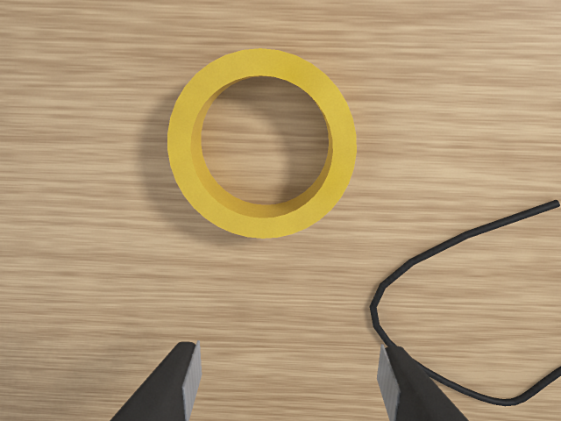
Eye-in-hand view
Query: Find the distance between pixel (95,6) and pixel (138,273). (in cm)
Result: 16.1
Query: What is the distance between the camera and pixel (521,67) (cm)?
Result: 20.5
Query: How far is pixel (429,330) located from pixel (521,67) (cm)?
Result: 17.3
Query: Distance of pixel (79,278) from the lens (cm)?
Result: 25.6
Query: From this vantage point, how far off is pixel (549,154) (cm)?
Result: 22.0
Query: I'd like to know the distance between pixel (79,278) and pixel (500,201). (in cm)
Result: 27.8
Query: Looking at this photo, what's the depth of pixel (429,330) (cm)?
Result: 26.2
Query: Which of pixel (138,273) and pixel (95,6) is at the front, depth-wise?
Result: pixel (95,6)
